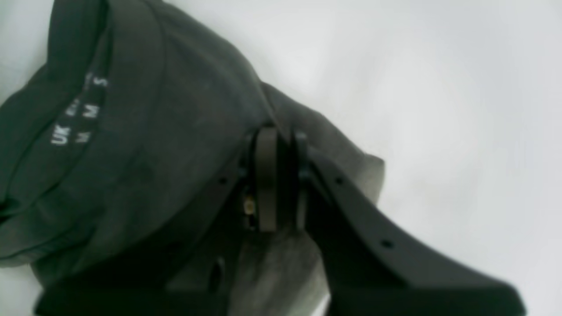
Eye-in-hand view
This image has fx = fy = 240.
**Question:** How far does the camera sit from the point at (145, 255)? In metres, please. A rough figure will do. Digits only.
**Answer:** 0.05

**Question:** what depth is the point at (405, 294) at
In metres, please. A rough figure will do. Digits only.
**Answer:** 0.04

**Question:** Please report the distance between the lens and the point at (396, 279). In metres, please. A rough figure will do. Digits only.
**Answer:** 0.05

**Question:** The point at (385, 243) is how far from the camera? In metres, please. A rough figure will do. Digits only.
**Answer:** 0.06

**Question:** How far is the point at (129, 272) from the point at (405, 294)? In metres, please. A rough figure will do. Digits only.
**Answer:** 0.05

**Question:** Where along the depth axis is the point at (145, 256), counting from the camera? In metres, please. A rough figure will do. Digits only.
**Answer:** 0.05

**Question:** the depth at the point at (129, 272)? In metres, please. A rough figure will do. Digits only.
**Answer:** 0.05

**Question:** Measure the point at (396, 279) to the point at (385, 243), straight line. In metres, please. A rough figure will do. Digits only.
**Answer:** 0.01

